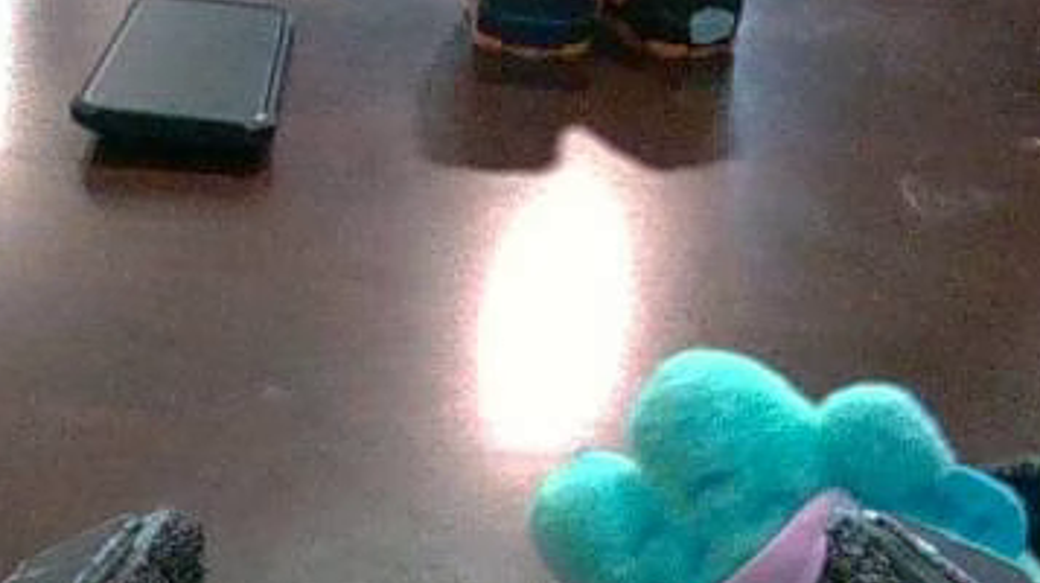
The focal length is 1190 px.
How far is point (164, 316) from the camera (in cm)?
34.7
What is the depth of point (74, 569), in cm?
9.5
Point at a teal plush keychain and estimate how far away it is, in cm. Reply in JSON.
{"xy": [688, 546], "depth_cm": 20.7}
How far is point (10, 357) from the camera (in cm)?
32.5
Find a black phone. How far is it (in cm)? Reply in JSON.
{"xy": [190, 74], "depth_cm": 46.0}
